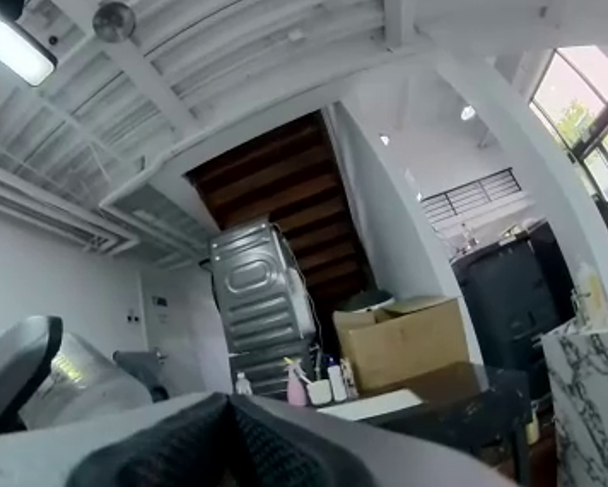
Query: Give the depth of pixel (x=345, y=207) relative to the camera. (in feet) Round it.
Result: 9 ft.
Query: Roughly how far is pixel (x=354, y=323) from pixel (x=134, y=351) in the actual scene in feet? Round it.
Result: 8 ft.
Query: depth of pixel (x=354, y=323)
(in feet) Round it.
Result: 5 ft.
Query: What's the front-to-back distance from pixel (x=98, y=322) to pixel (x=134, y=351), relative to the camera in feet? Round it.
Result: 1 ft.
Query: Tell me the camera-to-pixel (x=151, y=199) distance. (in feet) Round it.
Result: 8 ft.
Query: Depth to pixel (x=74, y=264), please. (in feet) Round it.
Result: 6 ft.
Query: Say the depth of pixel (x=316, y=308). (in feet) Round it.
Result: 11 ft.
